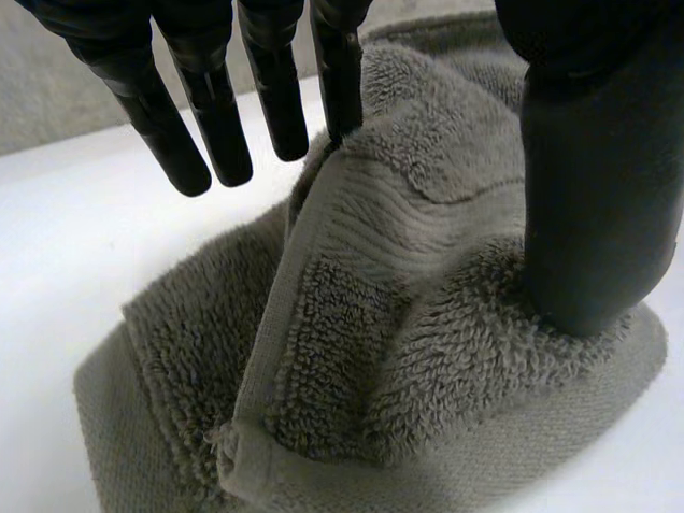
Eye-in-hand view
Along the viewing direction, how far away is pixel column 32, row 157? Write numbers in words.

nineteen inches

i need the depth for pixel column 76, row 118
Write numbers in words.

twenty-one inches

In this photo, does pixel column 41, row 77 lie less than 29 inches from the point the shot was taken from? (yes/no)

yes

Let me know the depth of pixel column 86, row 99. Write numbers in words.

twenty-one inches

